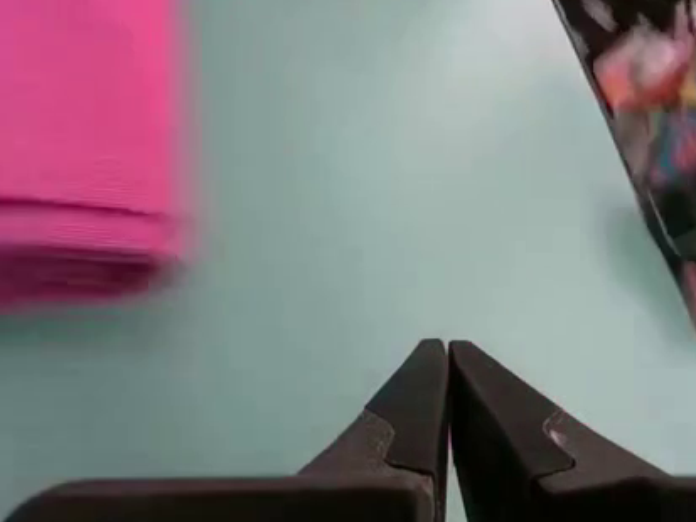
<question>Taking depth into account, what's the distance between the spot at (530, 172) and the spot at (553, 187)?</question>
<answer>about 1.6 cm</answer>
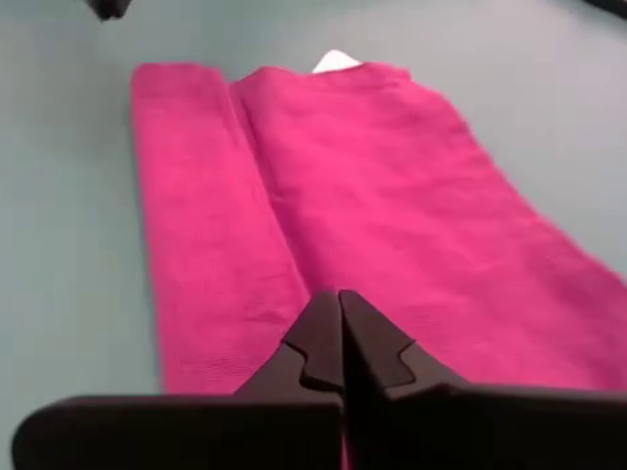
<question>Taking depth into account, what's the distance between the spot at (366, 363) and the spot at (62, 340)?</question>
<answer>about 12.3 cm</answer>
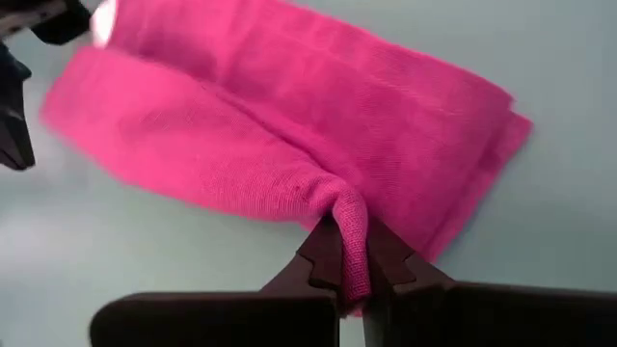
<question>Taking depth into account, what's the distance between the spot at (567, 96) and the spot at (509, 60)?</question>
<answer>about 2.1 cm</answer>
